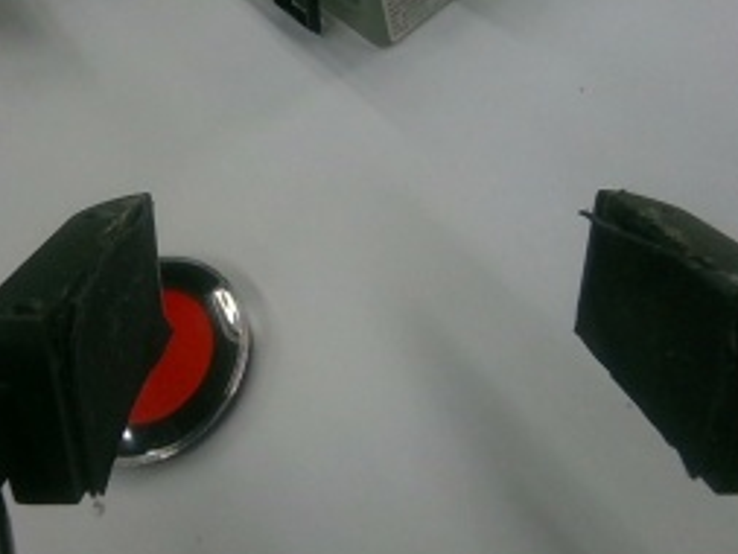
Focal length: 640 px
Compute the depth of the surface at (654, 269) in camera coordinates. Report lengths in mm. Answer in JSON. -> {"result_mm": 87}
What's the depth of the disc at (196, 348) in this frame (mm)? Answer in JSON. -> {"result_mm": 172}
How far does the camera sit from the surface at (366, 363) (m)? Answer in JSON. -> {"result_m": 0.169}
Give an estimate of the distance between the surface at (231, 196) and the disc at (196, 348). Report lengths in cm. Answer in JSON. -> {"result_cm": 5.7}
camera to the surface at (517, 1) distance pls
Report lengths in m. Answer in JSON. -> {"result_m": 0.222}
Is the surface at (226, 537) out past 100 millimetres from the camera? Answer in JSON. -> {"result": true}
